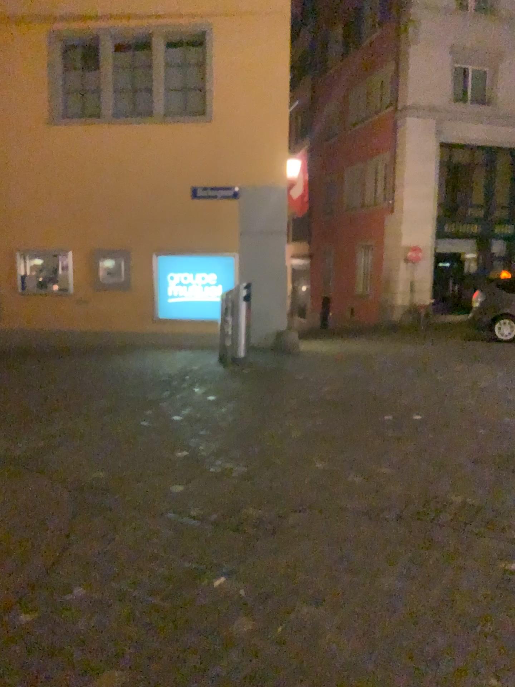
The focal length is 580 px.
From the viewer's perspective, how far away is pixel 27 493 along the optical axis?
3.78 m

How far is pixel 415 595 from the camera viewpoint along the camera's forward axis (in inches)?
101

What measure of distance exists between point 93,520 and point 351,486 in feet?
5.50

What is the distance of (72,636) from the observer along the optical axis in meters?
2.34

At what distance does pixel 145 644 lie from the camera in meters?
2.28

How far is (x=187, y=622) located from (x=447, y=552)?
4.53 ft

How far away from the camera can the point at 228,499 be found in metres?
3.68

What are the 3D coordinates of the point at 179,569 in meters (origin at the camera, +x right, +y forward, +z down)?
(-0.38, 2.83, 1.14)

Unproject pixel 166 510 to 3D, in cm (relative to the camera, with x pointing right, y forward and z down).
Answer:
(-55, 351, 106)

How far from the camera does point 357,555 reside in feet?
9.67

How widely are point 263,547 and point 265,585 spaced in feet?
1.21

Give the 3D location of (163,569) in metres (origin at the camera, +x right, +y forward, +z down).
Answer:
(-0.46, 2.84, 1.14)

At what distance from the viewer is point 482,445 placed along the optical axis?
15.3 feet

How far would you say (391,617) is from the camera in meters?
2.42

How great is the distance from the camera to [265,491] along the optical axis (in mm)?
3812
